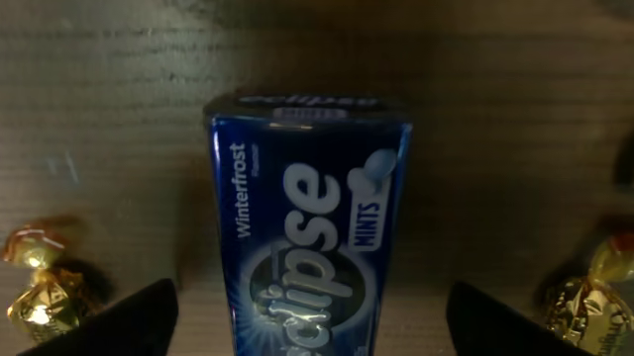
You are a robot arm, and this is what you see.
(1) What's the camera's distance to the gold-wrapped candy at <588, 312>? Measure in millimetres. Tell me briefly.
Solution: It's about 93 mm away.
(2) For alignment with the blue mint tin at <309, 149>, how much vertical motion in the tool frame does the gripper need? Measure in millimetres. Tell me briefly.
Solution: Nudge it 51 mm up.
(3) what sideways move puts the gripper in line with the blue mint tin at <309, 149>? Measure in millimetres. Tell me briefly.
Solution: About 1 mm left.
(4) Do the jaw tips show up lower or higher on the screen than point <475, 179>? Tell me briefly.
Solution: In the picture, the jaw tips appear lower than point <475, 179>.
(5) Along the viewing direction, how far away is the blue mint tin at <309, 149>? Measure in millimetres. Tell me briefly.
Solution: Looks like 60 mm.
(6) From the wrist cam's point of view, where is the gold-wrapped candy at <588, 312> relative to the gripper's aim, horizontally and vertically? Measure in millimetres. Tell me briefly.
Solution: Roughly 79 mm right and 4 mm down.
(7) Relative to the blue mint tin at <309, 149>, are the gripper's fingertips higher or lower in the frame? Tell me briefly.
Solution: The gripper's fingertips are lower in the frame.
